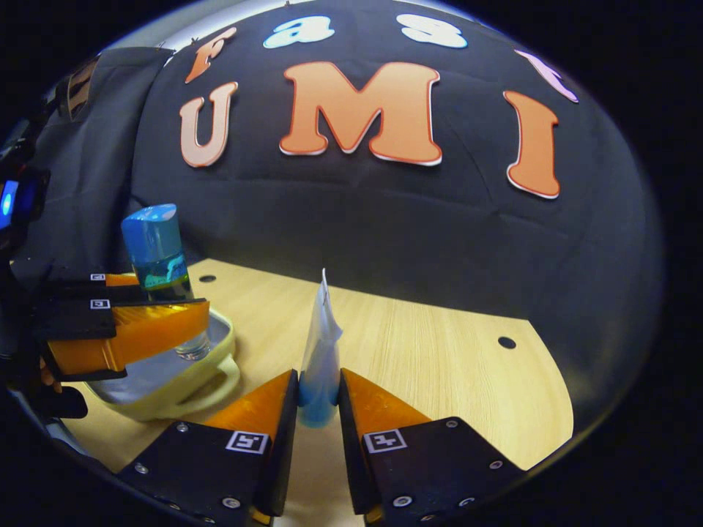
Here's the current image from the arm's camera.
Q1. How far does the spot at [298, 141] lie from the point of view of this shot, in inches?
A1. ~18.3 in

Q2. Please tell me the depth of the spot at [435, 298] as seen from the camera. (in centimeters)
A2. ~59.1 cm

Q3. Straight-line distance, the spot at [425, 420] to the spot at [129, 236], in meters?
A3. ~0.232 m

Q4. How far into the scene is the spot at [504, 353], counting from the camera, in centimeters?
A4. ~41.8 cm

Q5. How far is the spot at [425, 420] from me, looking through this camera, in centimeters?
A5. ~7.9 cm

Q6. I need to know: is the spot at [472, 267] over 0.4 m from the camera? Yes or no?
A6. Yes

